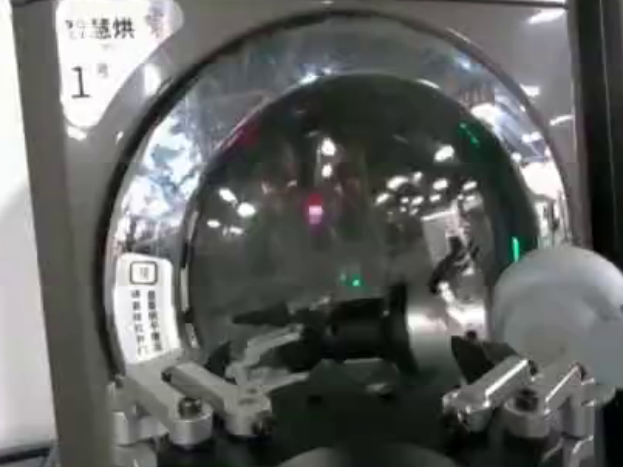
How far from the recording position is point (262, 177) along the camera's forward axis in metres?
0.563

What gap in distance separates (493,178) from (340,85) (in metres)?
0.215

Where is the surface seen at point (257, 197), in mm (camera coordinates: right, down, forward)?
(-59, -40, 562)

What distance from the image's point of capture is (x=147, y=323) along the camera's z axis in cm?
53.8

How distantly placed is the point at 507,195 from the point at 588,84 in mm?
234

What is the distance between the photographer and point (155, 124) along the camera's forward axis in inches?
20.31

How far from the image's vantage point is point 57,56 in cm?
49.4

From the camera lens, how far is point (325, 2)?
551 mm

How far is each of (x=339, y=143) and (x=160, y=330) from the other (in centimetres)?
28.3

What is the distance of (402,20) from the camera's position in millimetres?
574

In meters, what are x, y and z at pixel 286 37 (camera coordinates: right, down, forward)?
(-0.026, -0.211, 0.547)

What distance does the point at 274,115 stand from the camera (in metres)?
0.556

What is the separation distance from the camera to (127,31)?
501 mm

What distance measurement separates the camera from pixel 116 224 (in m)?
0.518

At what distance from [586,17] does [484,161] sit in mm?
280

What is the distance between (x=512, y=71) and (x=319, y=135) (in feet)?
0.853

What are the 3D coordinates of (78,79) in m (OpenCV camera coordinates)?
(-0.228, -0.151, 0.498)

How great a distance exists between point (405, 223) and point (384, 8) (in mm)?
246
